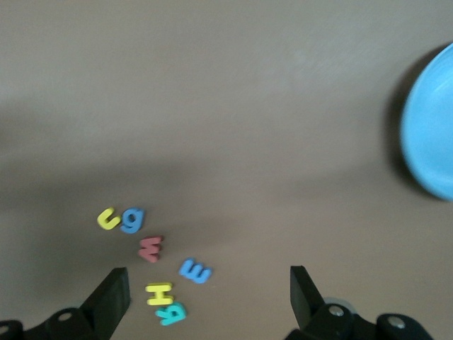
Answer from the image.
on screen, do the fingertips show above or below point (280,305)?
above
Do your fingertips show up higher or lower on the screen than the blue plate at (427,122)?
lower
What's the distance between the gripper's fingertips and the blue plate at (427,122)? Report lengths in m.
0.324 meters
